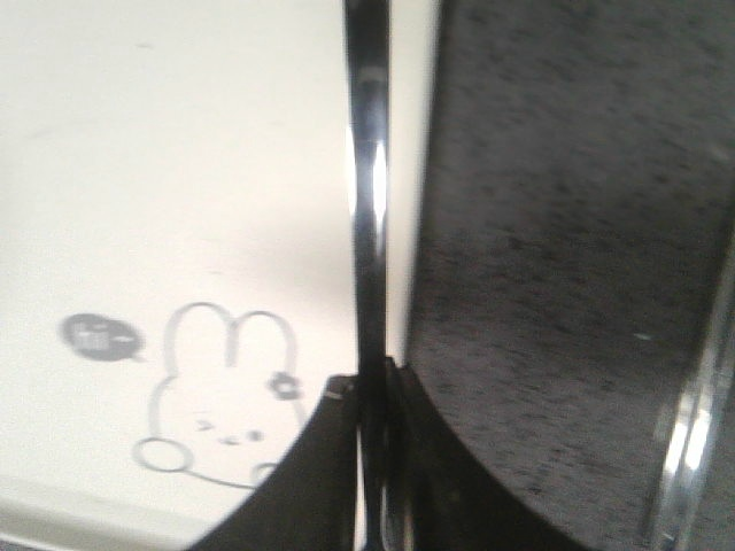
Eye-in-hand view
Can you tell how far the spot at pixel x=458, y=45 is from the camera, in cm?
19.1 cm
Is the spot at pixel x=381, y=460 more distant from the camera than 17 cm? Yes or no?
no
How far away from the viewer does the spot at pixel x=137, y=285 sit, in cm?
21.3 cm
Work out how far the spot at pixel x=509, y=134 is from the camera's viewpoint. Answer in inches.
7.6 in
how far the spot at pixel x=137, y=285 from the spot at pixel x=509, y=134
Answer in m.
0.146 m
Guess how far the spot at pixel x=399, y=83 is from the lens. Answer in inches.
7.6 in
